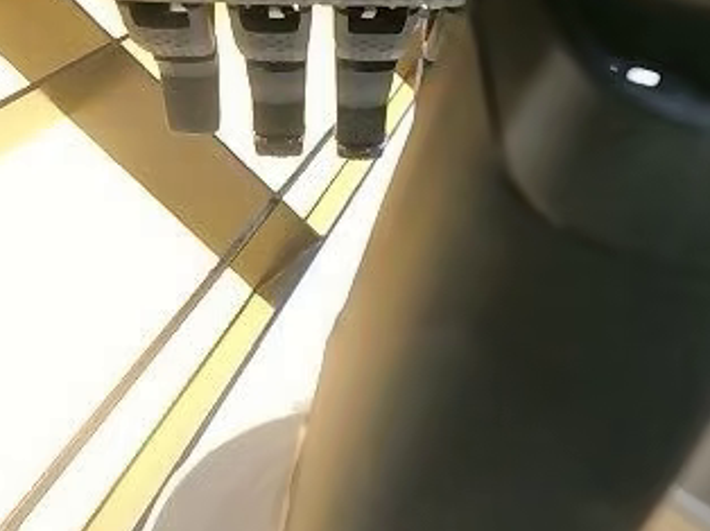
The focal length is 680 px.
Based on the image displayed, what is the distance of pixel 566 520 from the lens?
0.235ft

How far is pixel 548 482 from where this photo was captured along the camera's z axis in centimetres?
6.9

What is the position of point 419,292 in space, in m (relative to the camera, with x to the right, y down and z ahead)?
(0.006, 0.002, 0.064)

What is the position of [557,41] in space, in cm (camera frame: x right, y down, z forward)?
(1.5, -1.7, 5.0)

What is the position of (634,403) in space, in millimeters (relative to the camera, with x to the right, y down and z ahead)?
(24, 12, 62)

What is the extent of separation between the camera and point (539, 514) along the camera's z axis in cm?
7.2

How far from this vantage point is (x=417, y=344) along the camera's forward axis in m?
0.066

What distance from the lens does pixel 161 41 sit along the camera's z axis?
0.123 meters

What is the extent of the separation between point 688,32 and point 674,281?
19mm

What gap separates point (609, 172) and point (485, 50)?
14 mm

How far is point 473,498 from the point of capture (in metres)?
0.072

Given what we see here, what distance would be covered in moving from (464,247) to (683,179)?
1.8 cm

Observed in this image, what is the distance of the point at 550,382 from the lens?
0.205ft

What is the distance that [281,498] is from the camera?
16.7 centimetres

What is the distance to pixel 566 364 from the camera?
6.1 centimetres

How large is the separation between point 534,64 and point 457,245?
0.055 feet
